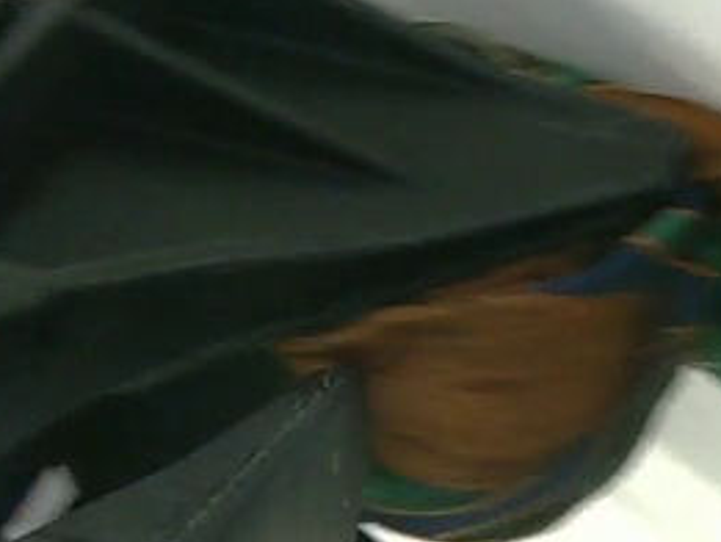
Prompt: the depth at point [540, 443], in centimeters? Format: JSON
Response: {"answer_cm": 16}

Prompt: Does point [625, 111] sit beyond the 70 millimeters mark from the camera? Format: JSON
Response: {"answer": true}

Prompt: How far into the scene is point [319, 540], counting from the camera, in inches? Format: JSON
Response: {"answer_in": 5}

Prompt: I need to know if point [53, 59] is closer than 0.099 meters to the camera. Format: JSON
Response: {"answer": false}

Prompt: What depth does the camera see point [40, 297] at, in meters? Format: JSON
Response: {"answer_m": 0.14}

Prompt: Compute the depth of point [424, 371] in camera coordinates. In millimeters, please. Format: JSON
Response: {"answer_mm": 157}

